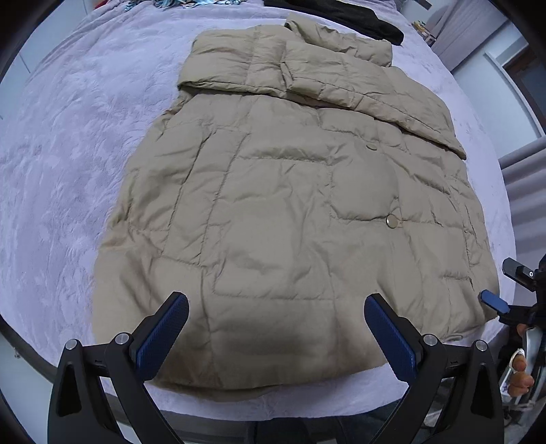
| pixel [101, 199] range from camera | 18.4 centimeters. |
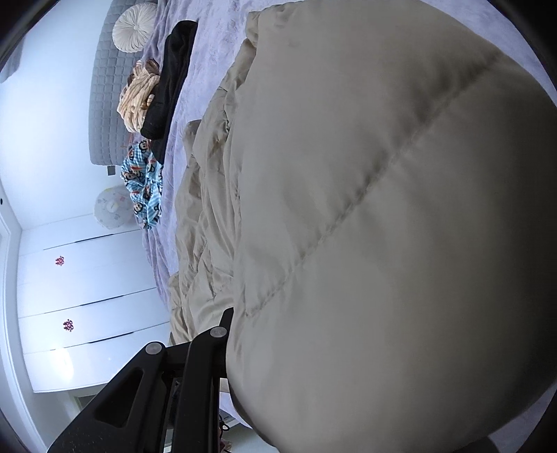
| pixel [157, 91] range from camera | 57.4 centimeters. |
